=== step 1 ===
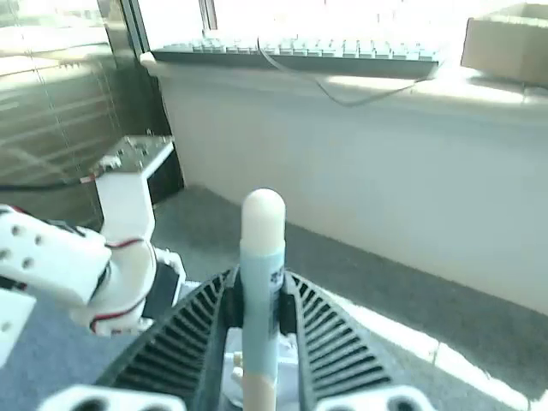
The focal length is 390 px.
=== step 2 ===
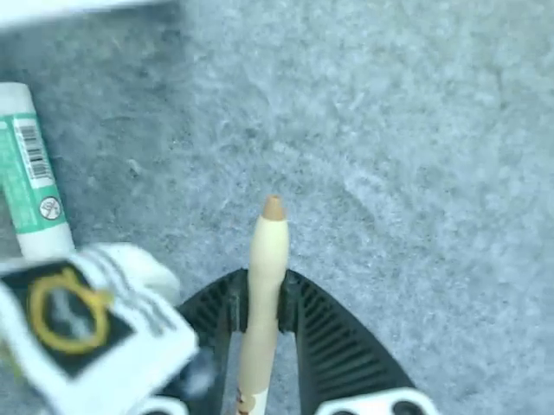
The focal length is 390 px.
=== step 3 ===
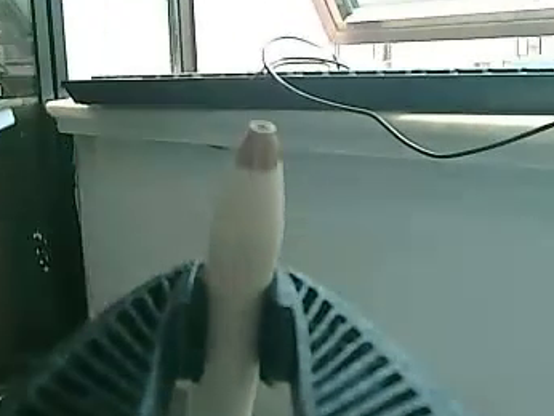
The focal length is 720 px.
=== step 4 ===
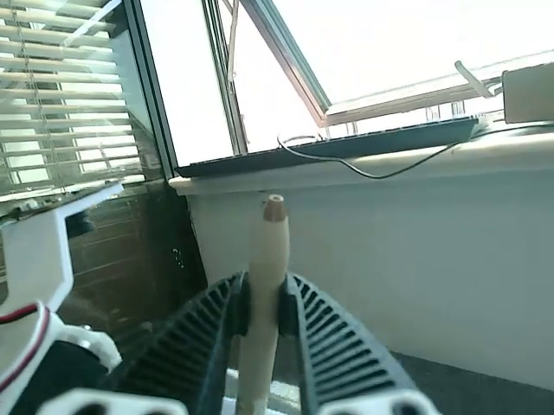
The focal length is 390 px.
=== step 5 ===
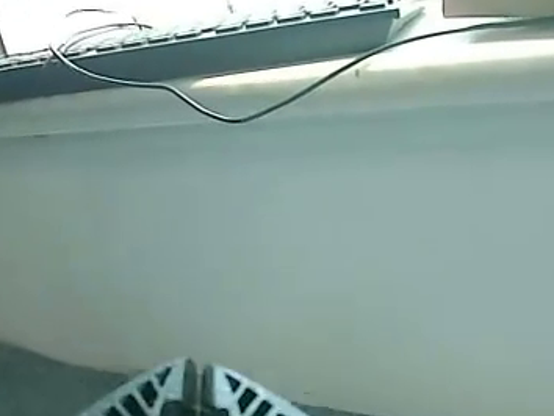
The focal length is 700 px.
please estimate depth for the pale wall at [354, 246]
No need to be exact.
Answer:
18 inches.
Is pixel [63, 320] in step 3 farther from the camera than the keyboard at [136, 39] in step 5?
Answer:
Yes.
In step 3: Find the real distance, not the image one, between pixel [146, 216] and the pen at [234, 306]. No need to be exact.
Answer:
22 inches.
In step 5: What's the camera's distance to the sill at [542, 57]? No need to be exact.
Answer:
13 inches.
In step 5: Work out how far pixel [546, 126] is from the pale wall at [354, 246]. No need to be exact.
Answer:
6 inches.
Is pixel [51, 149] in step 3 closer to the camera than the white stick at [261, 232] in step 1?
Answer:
No.
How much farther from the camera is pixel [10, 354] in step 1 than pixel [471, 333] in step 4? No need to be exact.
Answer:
3 inches.
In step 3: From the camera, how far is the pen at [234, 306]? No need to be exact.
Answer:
5 inches.
